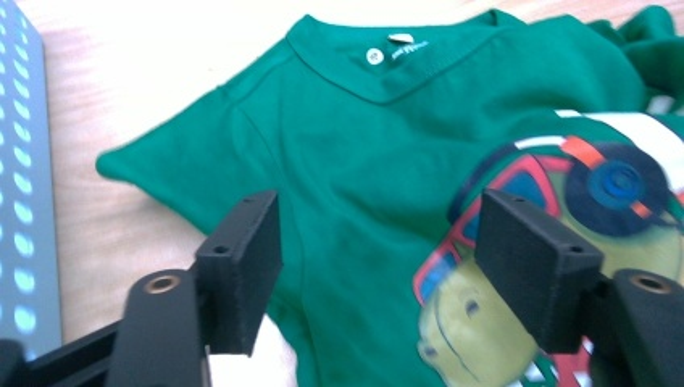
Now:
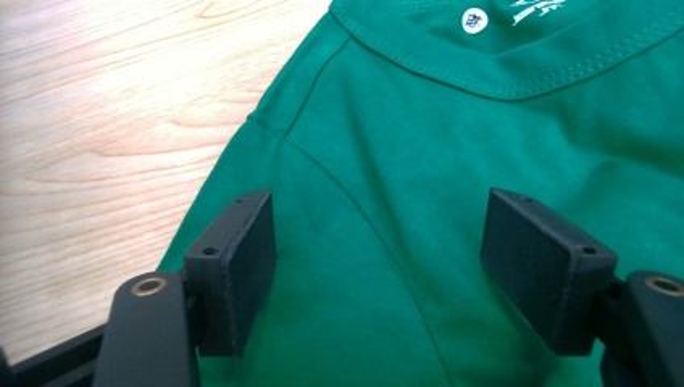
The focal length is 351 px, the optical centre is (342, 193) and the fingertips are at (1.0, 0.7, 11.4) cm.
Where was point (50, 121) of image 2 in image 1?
[97, 139]
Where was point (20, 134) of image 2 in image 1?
[76, 147]
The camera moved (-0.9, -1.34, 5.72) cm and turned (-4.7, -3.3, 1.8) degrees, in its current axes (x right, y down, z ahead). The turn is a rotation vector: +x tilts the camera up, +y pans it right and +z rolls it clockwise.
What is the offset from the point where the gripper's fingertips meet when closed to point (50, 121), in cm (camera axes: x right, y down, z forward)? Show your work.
Match in image 1: (97, 139)
Lens distortion: small
Without the rotation = (97, 139) rotated by (4.7, 3.3, -1.8) degrees = (121, 119)
Disparity in x = 121 - 50 = 71 px
Pixels from centre = 121 - 342 = -221 px
Depth = (focal length * move right - pixels from centre * move ahead) / disparity = (351 * (-0.9) - (-221) * 5.72) / 71 = (-315.9 - (-1264.12)) / 71 = 948.22 / 71 = 13.4 cm
Right of the camera ≈ -11.3 cm
Down from the camera ≈ -2.8 cm
Offset = (right, down, depth) - fingertips = (-11.3, -2.8, 13.4) - (1.0, 0.7, 11.4) = (-12.3, -3.5, 2.0) cm
Between the fingers? no
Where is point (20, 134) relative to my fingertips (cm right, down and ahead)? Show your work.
Match in image 1: (76, 147)
Lens distortion: small
Without the rotation = (76, 147) rotated by (4.7, 3.3, -1.8) degrees = (102, 128)
Disparity in x = 102 - 20 = 82 px
Pixels from centre = 102 - 342 = -240 px
Depth = (focal length * move right - pixels from centre * move ahead) / disparity = (351 * (-0.9) - (-240) * 5.72) / 82 = (-315.9 - (-1372.8)) / 82 = 1056.9 / 82 = 12.9 cm
Right of the camera ≈ -12.0 cm
Down from the camera ≈ -2.2 cm
Offset = (right, down, depth) - fingertips = (-12.0, -2.2, 12.9) - (1.0, 0.7, 11.4) = (-13.0, -2.9, 1.5) cm
Between the fingers? no
